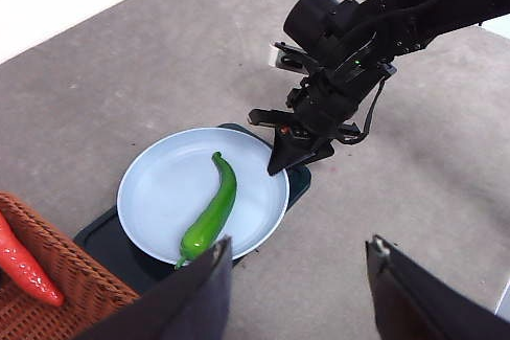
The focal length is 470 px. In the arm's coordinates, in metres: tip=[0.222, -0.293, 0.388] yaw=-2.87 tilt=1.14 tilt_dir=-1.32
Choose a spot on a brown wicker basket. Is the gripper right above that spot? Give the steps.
Brown wicker basket: at (53, 318)
Going straight down, the gripper lands: below the picture
Error right in the picture ≈ -0.235 m
Error up in the picture ≈ 0.150 m
Picture right, in the arm's axes = (cos(yaw), sin(yaw)) = (cos(-2.87), sin(-2.87)) = (-0.963, -0.268)
Picture up, in the arm's axes = (-sin(yaw), cos(yaw)) = (0.268, -0.963)
Move = error right · picture right + error up · picture up = -0.235 · (-0.963, -0.268) + 0.150 · (0.268, -0.963) = (0.267, -0.081) m
New position = tip + move = (0.222, -0.293) + (0.267, -0.081) = (0.489, -0.374) m
Distance to move = √(0.267² + (-0.081)²) = 0.279 m
Lined up (within 0.02 m)? 0.279 ≥ 0.02, so no
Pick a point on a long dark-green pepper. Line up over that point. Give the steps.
Long dark-green pepper: at (210, 208)
Going straight down, the gripper lands: below the picture
Error right in the picture ≈ -0.095 m
Error up in the picture ≈ 0.281 m
Picture right, in the arm's axes = (cos(yaw), sin(yaw)) = (cos(-2.87), sin(-2.87)) = (-0.963, -0.268)
Picture up, in the arm's axes = (-sin(yaw), cos(yaw)) = (0.268, -0.963)
Move = error right · picture right + error up · picture up = -0.095 · (-0.963, -0.268) + 0.281 · (0.268, -0.963) = (0.167, -0.245) m
New position = tip + move = (0.222, -0.293) + (0.167, -0.245) = (0.389, -0.538) m
Distance to move = √(0.167² + (-0.245)²) = 0.297 m
Lined up before the move (within 0.02 m)? 0.297 ≥ 0.02, so no
